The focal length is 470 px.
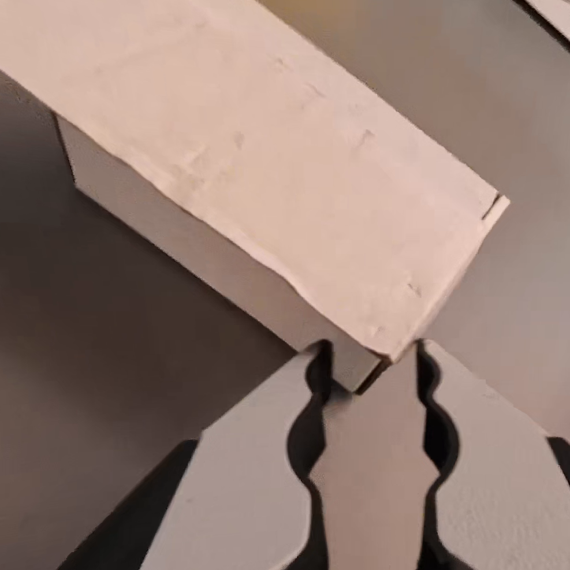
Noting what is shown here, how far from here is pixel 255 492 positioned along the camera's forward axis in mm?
79

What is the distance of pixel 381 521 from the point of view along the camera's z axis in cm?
17.3

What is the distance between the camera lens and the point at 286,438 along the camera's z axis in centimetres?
9.2

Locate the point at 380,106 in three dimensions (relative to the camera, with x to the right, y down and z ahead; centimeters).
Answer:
(3.1, -5.1, 15.2)

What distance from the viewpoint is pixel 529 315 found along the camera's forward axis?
249 millimetres

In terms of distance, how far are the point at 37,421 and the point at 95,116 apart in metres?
0.108

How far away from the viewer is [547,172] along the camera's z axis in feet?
1.066

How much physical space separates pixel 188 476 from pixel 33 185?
0.189 m

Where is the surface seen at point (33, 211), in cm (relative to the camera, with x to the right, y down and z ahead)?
(-10.0, -2.5, 23.0)

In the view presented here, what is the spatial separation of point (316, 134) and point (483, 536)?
4.41 inches

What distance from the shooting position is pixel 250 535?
0.070 m

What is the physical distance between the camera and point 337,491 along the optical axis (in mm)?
178

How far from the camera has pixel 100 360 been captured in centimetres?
19.7

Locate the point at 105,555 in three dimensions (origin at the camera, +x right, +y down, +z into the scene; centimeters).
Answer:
(-2.7, 4.2, 7.1)

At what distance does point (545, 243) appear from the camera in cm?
28.5
